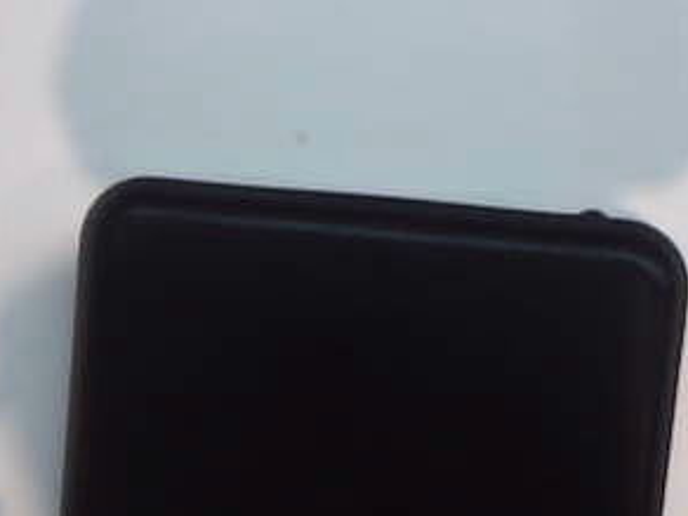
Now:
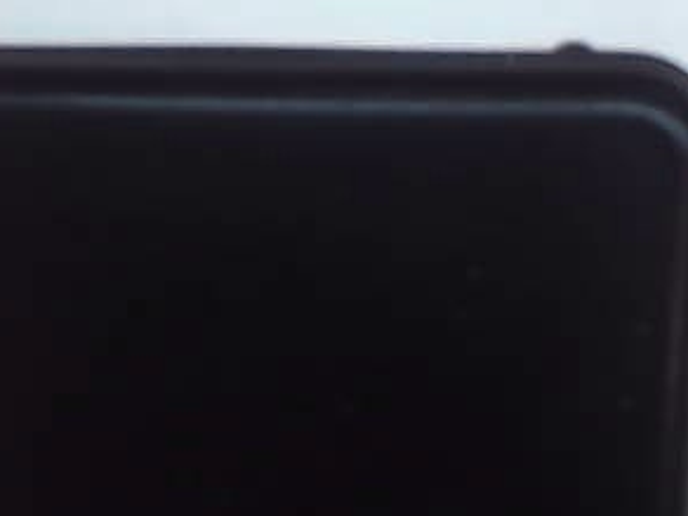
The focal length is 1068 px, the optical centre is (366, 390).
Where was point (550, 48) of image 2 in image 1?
[577, 213]
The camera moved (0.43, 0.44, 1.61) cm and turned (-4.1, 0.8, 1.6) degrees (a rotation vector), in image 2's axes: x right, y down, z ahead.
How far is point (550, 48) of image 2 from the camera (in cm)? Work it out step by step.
Same point in image 1: (577, 213)
Lens distortion: small
Without the rotation = (577, 213) rotated by (4.1, -0.8, -1.6) degrees = (558, 128)
Disparity in y = 128 - 48 = 80 px
Pixels from centre = 128 - 390 = -262 px
Depth = (focal length · move down - pixels from centre · move ahead) / disparity = (1068 · 0.44 - (-262) · 1.61) / 80 = (469.92 - (-421.82)) / 80 = 891.74 / 80 = 11.1 cm
